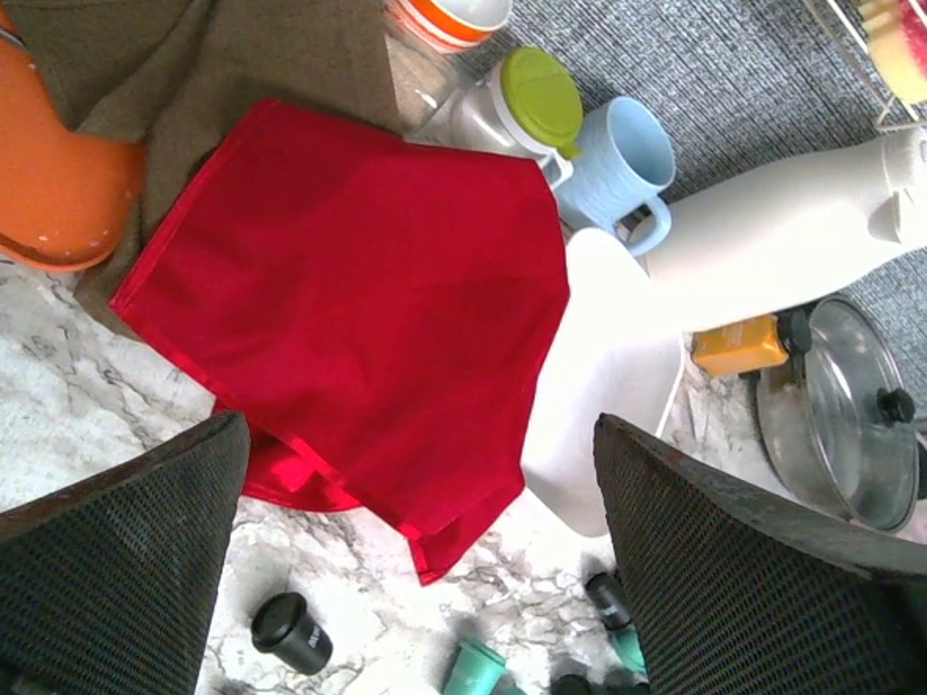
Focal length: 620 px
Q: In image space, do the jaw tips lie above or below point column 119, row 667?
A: Above
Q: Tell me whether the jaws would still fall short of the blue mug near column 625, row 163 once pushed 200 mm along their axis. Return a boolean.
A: True
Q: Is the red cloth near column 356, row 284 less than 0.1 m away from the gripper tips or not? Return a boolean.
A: False
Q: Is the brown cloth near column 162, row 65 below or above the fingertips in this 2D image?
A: Above
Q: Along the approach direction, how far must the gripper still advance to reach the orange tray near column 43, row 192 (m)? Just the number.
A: 0.20
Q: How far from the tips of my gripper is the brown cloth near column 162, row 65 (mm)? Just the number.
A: 342
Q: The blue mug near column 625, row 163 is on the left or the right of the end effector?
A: right
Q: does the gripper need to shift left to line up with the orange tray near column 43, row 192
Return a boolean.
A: True
